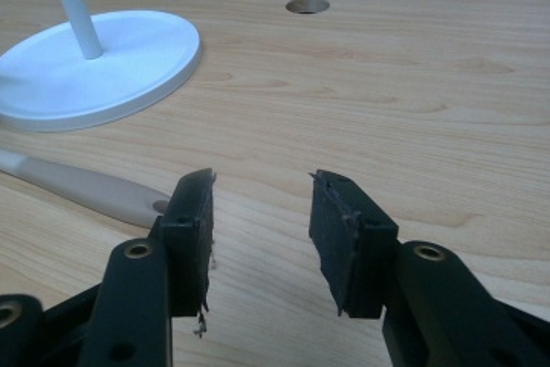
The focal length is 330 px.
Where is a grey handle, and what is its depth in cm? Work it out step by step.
Location: (126, 201)
Opposite edges: (85, 205), (96, 173)
Size in pixels = √((96 − 85)² + (205 − 173)²) = 34 px
True size ≈ 2.1 cm
Depth = focal length × true size ÷ size in pixels = 330 × 2.1 ÷ 34 = 20.4 cm
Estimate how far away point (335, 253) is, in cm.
8.7
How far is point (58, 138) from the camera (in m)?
0.26
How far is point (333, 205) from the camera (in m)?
0.09
